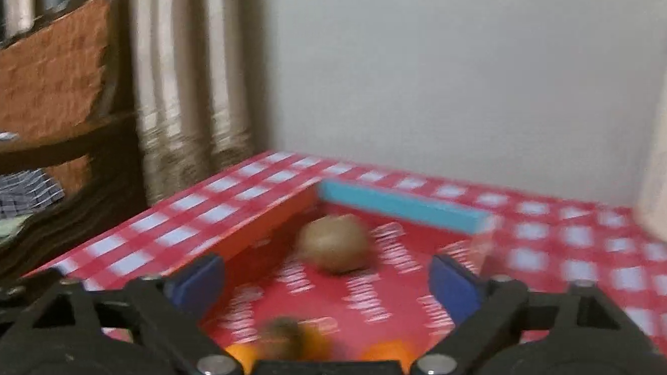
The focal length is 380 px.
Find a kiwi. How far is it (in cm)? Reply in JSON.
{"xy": [336, 244], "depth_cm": 30.1}
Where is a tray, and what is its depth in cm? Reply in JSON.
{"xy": [403, 206], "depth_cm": 33.0}
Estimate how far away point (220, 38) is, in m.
0.581
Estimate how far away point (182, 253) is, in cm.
34.3
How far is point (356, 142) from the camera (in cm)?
61.4
